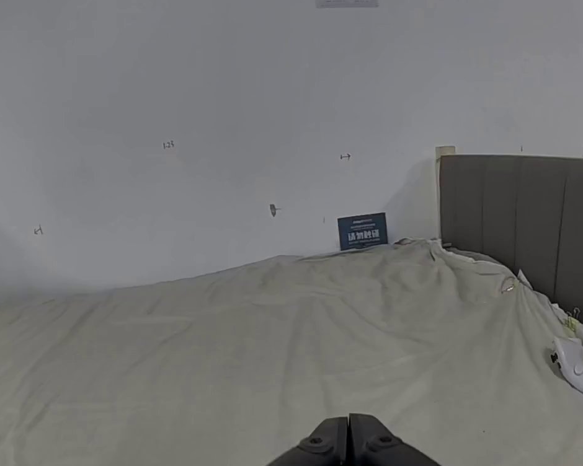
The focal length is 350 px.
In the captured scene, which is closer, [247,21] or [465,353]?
[465,353]

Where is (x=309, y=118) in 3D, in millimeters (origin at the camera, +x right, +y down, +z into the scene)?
(53, -394, 1172)

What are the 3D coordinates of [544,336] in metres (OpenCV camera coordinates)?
(0.408, 0.165, 0.455)

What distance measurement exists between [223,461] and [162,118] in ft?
3.616

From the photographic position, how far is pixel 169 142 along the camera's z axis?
1.179 m

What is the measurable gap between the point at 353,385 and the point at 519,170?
22.18 inches

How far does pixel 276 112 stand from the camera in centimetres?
116.7

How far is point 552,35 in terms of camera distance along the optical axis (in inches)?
42.52

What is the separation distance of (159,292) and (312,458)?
108.7 cm

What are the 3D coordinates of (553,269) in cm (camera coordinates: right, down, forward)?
(48.8, 6.1, 53.3)

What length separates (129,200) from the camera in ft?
3.972

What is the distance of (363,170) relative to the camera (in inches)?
47.57

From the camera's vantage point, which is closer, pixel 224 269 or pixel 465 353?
pixel 465 353

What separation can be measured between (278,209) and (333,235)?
0.218 m

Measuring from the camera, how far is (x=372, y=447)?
7.5 cm

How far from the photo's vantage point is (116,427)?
0.448 m

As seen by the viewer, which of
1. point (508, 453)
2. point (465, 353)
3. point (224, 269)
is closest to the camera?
point (508, 453)

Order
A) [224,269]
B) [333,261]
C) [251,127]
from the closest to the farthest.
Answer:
[333,261] < [251,127] < [224,269]

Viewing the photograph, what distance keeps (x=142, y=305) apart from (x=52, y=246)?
2.036 ft

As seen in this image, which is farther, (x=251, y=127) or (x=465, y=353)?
(x=251, y=127)

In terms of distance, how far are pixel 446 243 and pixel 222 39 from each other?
1.024 metres

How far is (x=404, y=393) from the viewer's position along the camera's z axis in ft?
1.418

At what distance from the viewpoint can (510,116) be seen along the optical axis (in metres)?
1.164
